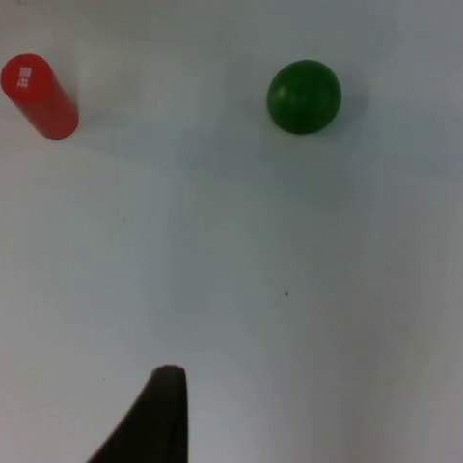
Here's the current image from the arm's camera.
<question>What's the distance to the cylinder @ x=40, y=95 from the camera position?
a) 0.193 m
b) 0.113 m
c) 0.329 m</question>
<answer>c</answer>
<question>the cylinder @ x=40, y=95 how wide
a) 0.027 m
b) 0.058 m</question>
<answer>a</answer>
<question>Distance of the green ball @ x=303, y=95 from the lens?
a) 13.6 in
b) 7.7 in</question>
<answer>a</answer>
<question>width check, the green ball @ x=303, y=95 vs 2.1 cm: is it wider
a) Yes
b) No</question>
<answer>a</answer>
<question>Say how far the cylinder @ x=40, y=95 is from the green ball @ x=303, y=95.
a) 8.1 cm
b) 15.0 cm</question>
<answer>b</answer>
